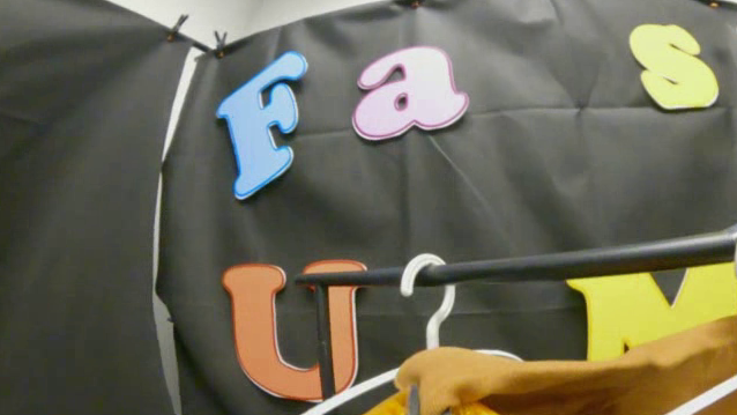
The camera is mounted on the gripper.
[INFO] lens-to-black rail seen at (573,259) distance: 16.7 cm
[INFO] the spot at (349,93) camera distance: 69.1 cm
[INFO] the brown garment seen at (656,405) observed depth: 10.5 cm
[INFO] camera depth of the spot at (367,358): 54.8 cm
